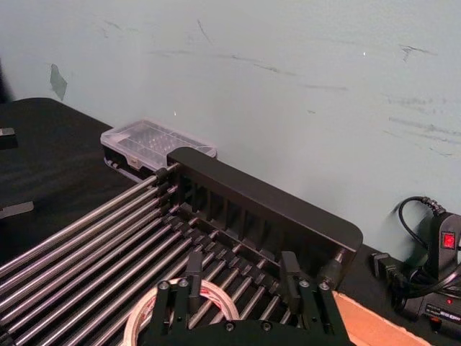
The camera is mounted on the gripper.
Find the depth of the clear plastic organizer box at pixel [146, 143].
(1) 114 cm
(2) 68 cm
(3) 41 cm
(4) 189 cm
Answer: 3
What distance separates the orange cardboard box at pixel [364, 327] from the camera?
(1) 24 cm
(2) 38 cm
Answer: 1
